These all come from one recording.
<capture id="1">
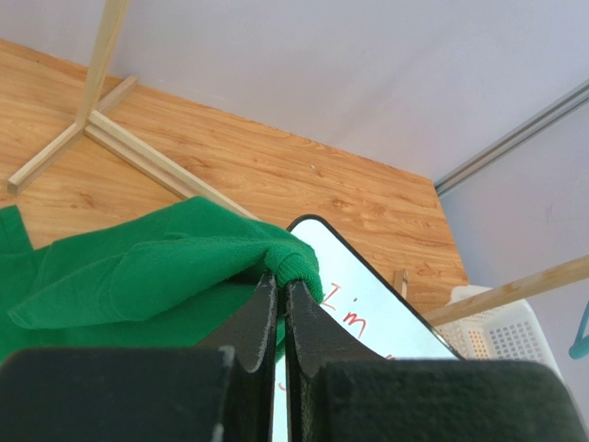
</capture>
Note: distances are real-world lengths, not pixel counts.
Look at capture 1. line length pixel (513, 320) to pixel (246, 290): 837 mm
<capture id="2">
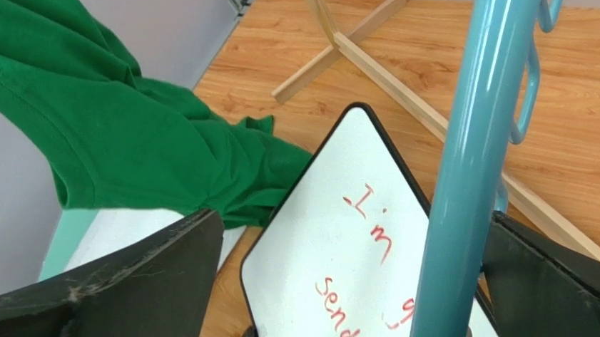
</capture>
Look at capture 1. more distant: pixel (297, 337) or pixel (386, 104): Pixel (386, 104)
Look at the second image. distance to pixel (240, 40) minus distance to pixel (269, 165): 387 mm
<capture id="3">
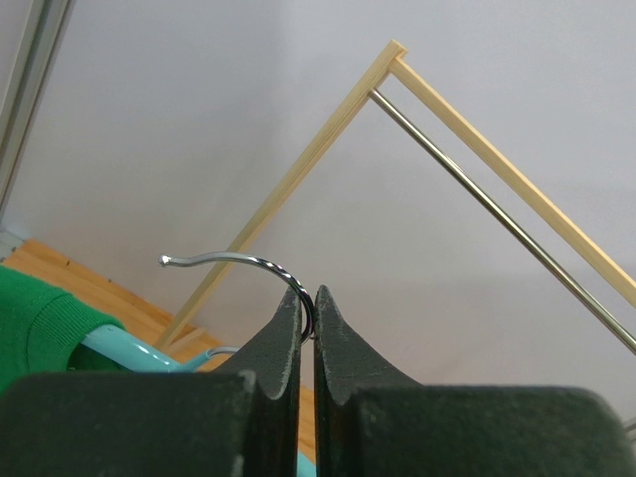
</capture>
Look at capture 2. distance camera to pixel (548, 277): 91 mm
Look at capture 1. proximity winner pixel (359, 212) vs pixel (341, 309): Pixel (341, 309)
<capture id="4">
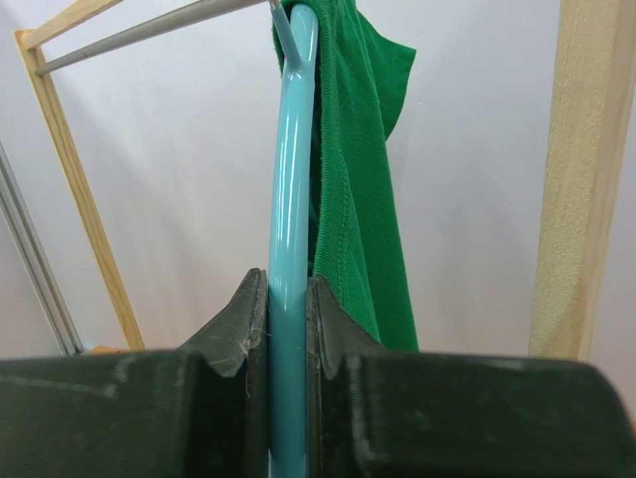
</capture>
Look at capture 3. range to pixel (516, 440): 31 mm
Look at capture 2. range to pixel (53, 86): 332 mm
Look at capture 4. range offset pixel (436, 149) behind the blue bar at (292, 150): 410 mm
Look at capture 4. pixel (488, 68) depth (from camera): 490 mm
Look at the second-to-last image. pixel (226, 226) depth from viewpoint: 679 mm
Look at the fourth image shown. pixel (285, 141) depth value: 135 mm
